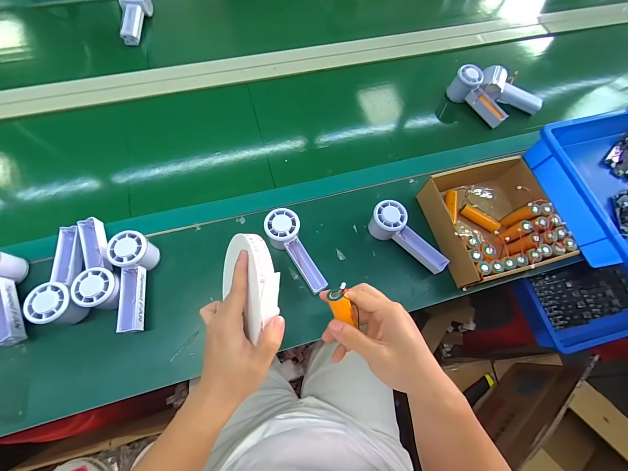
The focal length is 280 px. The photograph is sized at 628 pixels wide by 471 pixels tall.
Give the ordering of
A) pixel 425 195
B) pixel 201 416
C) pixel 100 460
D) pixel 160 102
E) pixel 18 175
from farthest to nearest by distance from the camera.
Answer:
pixel 18 175 > pixel 160 102 > pixel 100 460 > pixel 425 195 > pixel 201 416

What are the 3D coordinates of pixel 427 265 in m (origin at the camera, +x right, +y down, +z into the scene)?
(0.196, 0.052, 0.483)

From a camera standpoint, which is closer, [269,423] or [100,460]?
[269,423]

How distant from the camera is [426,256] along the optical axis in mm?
481

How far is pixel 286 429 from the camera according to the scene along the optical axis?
1.443 feet

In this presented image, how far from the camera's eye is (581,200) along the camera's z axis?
497 millimetres

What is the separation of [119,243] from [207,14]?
0.760m

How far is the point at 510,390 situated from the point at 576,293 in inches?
11.80

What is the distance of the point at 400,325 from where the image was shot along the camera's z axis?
0.902 ft

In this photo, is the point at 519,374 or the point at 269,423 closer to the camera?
the point at 269,423

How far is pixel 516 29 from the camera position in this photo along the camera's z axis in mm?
788

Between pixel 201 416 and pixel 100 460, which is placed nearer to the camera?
pixel 201 416

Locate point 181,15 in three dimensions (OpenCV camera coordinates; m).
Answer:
(-0.375, -0.622, 0.789)

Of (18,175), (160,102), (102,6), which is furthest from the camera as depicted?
(18,175)

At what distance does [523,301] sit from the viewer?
30.84 inches

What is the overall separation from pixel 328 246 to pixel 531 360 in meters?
0.826

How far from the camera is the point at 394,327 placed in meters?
0.273

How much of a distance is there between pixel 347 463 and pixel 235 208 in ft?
1.378

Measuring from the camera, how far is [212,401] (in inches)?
10.96

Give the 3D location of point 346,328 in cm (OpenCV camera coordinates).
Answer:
(3.3, 9.5, 28.6)

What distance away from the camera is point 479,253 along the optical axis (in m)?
0.441

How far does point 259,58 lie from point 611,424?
1170mm

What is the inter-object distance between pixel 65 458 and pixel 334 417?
768 mm
